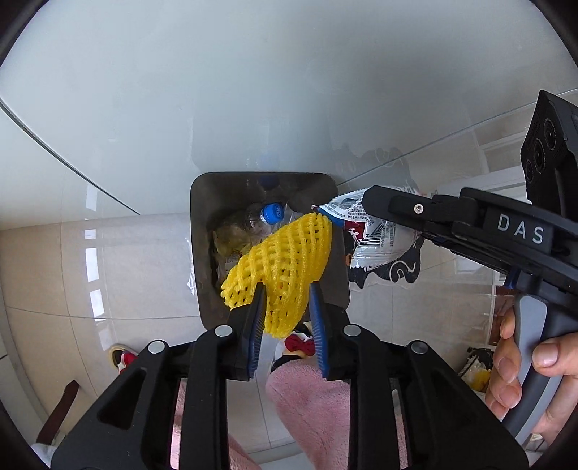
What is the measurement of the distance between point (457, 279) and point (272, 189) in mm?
1381

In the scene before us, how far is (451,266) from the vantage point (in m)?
1.056

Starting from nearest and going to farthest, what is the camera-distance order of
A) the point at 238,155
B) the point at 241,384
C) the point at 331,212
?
the point at 331,212
the point at 238,155
the point at 241,384

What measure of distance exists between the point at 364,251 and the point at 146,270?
1.928 feet

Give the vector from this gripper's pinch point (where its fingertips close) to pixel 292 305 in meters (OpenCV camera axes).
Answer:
(0.002, 0.004, -0.016)

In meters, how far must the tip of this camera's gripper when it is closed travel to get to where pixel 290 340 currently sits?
0.534

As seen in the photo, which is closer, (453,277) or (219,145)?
(219,145)

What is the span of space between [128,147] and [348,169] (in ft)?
0.890

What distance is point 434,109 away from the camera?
131 millimetres

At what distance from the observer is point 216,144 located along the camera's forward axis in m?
0.187

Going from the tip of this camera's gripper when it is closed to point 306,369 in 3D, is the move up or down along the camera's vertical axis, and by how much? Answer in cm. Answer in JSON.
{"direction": "down", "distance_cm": 29.8}

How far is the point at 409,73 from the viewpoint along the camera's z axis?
95 mm

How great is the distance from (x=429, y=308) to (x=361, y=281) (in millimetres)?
554

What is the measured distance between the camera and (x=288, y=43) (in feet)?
0.260

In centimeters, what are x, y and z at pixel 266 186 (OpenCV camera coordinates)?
(-3.4, -6.9, 33.0)

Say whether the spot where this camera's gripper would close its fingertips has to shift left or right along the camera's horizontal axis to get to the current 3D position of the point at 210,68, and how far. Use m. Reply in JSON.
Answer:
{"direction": "left", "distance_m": 0.043}

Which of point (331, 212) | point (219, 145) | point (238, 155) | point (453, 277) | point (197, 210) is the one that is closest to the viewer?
point (331, 212)

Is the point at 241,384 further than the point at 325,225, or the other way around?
the point at 241,384

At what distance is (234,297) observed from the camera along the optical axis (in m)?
0.114

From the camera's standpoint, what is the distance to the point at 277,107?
141 mm

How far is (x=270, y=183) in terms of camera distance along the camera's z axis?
31.8 centimetres

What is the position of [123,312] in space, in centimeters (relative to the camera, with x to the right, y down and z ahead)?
(-47.5, 22.8, 47.6)

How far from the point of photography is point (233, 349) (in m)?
0.066

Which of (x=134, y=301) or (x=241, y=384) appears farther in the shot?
(x=241, y=384)

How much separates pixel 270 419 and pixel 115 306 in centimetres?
65.1

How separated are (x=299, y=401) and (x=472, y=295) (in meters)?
1.580

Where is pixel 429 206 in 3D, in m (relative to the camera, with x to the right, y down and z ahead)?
(0.069, -0.013, 0.093)
